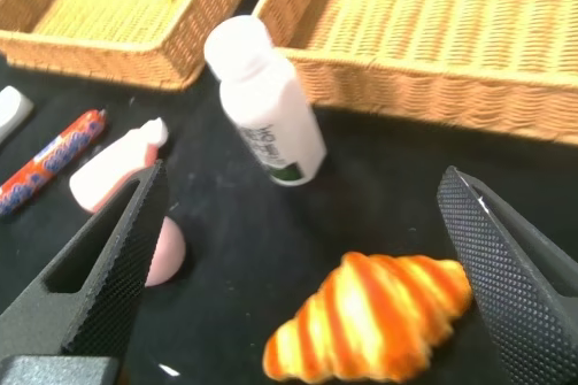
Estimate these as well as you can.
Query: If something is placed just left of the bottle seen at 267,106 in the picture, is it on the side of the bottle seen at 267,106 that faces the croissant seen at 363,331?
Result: no
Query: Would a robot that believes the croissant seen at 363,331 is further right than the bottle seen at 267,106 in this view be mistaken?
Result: no
